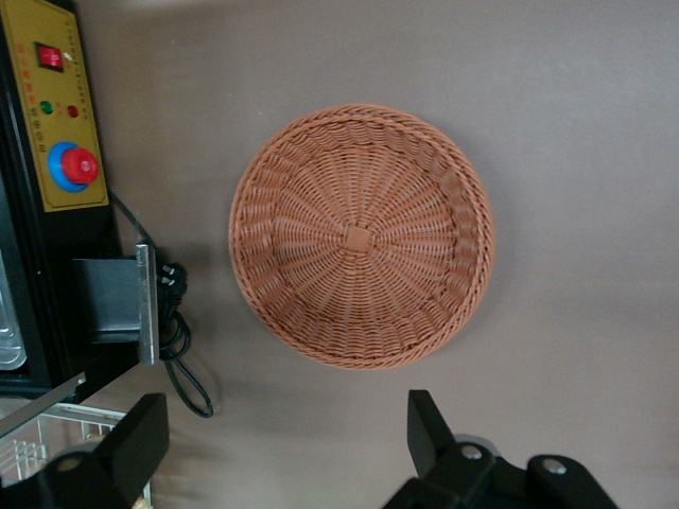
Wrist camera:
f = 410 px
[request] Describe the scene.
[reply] A round woven basket sits on a plain greyish surface, seen from above. To the left is a black machine with a control panel and a bundled black cable beside it, with part of a white rack below. Black gripper parts show along the bottom edge.
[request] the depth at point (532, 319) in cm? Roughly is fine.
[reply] approx. 48 centimetres
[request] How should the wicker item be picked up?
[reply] Grip it gently by its rim so the weave isn't crushed.
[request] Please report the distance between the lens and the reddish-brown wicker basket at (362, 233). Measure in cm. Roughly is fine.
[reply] approx. 48 centimetres
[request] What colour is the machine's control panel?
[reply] The control panel is yellow.
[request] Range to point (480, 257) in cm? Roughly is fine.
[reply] approx. 42 centimetres
